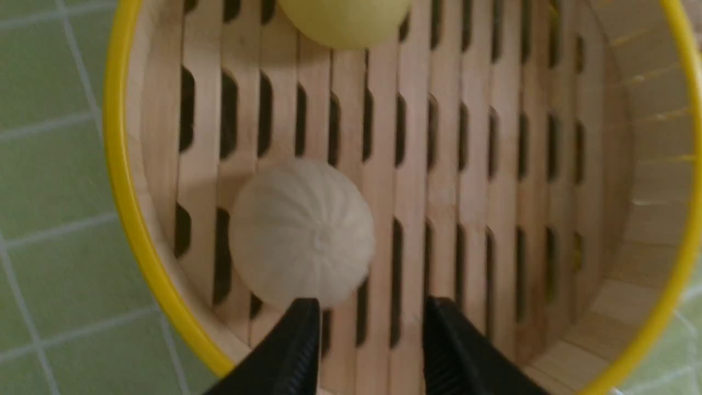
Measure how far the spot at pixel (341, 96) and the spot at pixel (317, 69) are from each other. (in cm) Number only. 1.4
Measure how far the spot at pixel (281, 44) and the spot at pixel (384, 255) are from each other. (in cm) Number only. 9.5
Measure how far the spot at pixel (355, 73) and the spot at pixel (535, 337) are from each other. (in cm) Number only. 14.0
